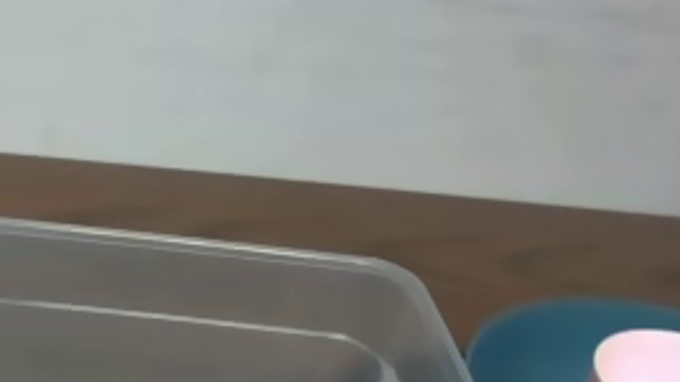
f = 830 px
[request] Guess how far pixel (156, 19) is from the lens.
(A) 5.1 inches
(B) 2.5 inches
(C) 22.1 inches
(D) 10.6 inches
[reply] C
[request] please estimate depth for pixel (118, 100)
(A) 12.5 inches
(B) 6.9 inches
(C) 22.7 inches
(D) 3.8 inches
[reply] C
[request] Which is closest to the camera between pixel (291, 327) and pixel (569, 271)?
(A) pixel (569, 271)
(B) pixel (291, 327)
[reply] B
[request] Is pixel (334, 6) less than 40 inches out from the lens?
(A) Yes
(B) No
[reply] A
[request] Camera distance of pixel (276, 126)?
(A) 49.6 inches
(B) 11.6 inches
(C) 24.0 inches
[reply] C
